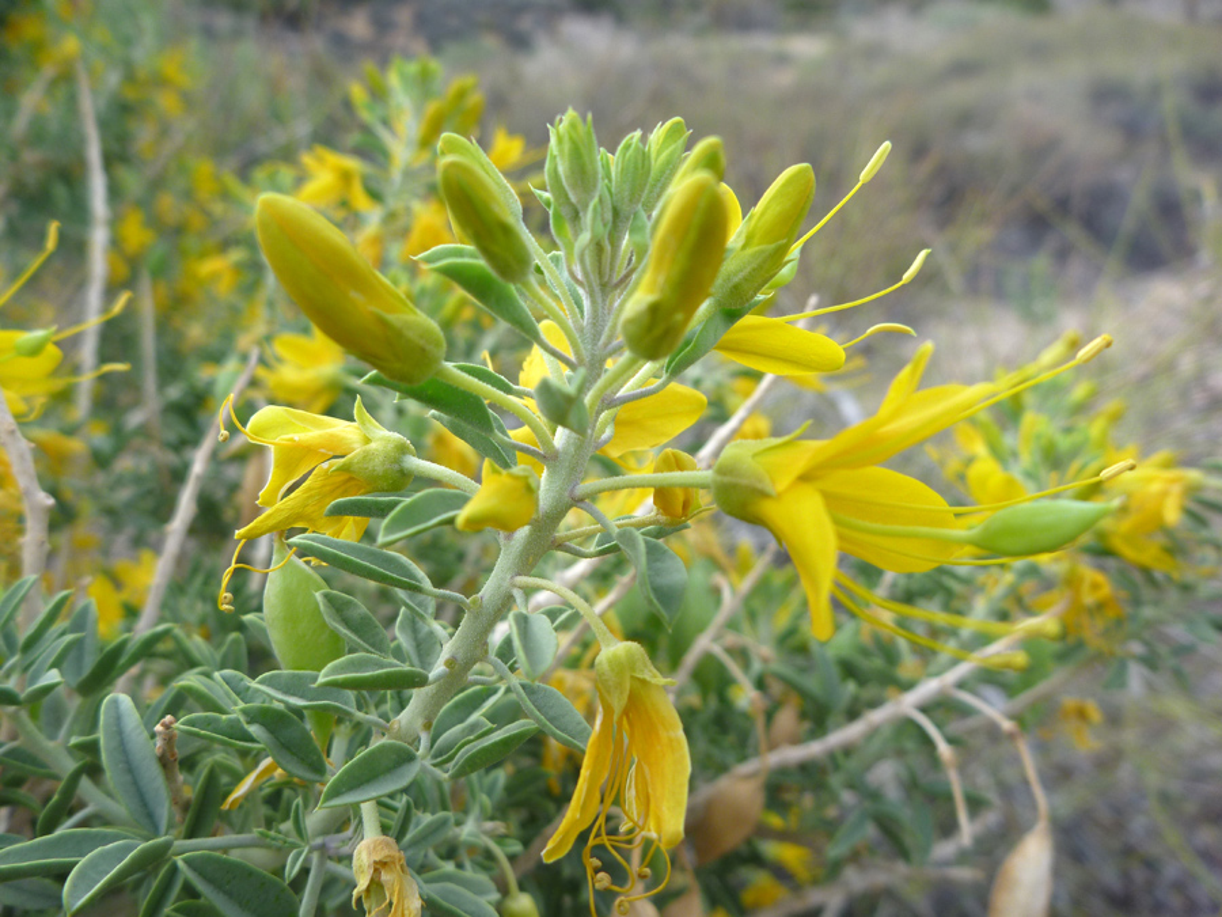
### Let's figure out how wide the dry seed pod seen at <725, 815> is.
7 mm

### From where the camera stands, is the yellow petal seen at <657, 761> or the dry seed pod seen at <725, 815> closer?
the yellow petal

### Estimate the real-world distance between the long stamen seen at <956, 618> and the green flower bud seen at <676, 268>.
27 mm

